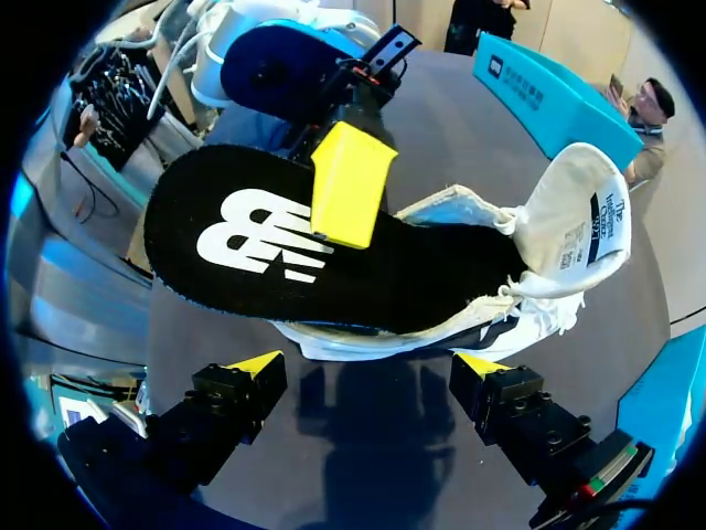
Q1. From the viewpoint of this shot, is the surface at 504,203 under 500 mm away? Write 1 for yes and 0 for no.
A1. 1

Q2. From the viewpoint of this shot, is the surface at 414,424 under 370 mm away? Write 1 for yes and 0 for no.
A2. 1

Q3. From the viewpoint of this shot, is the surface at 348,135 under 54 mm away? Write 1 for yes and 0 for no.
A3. 0

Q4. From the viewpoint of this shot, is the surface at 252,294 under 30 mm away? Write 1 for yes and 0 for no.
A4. 0

